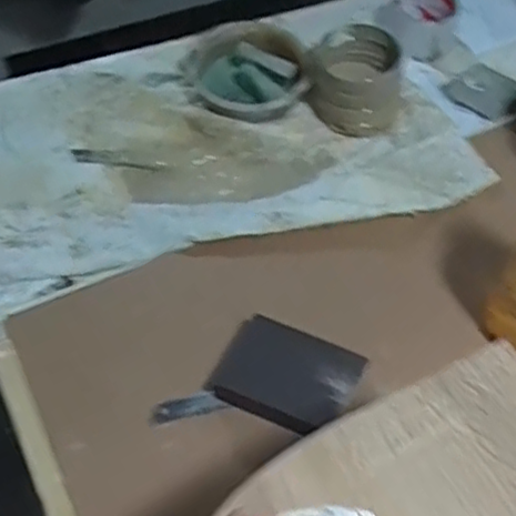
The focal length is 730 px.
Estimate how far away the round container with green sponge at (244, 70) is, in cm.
78.4
